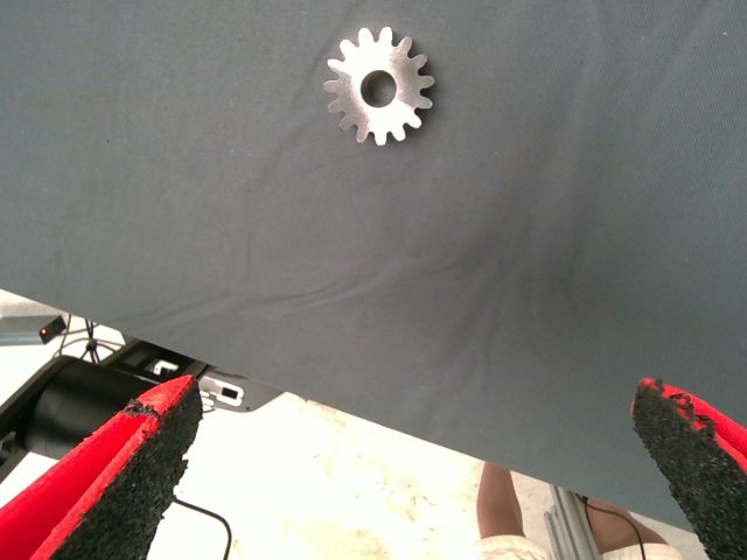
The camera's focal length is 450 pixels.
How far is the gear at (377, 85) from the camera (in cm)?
19.1
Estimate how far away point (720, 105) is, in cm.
21.5
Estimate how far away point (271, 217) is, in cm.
26.5
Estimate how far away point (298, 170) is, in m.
0.25
